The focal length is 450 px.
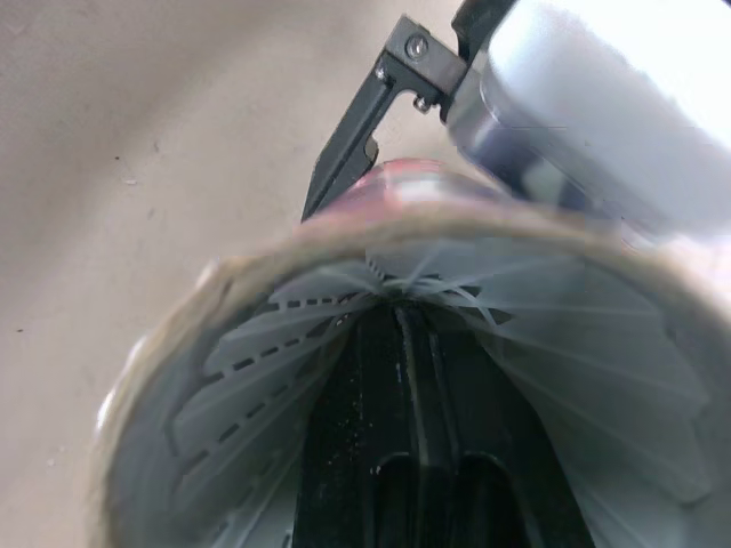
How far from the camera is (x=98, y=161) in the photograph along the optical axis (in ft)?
0.52

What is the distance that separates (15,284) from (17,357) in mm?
23

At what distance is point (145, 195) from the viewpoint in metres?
0.16

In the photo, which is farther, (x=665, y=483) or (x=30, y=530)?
(x=30, y=530)

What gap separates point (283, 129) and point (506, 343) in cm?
13.7

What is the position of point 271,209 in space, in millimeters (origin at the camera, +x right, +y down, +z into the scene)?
(-38, -26, 174)

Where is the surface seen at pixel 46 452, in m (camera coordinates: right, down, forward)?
(-0.100, 0.055, 0.137)

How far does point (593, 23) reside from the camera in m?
0.04

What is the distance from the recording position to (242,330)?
0.06 metres

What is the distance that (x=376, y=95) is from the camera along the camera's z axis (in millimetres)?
114

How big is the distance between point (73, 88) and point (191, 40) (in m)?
0.05

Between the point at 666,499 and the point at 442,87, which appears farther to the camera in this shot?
the point at 442,87

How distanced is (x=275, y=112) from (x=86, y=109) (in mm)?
68

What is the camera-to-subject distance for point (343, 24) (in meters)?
0.20

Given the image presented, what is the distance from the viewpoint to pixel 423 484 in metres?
0.06

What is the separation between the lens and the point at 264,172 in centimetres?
17.6

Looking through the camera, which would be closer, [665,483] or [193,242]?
[665,483]
